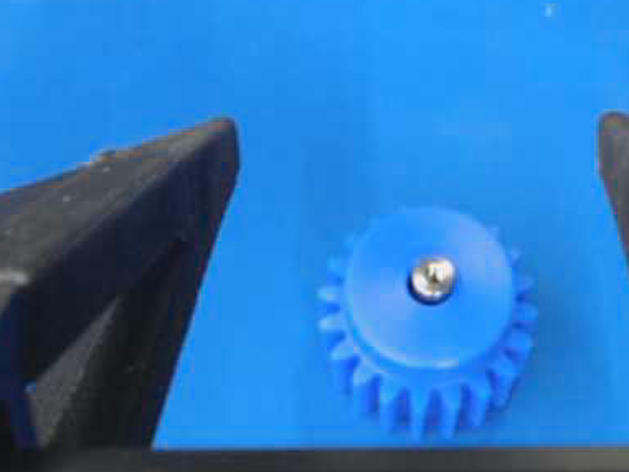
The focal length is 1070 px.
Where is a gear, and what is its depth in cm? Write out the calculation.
Location: (426, 322)
Opposite edges: (342, 390), (515, 253)
Apparent size = √((515 − 342)² + (390 − 253)²) = 221 px
True size ≈ 6.6 cm
Distance from the camera = focal length × true size ÷ apparent size = 1070 × 6.6 ÷ 221 = 32.0 cm
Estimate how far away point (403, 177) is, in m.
0.37
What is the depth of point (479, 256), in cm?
30.4
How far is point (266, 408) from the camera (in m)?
0.32
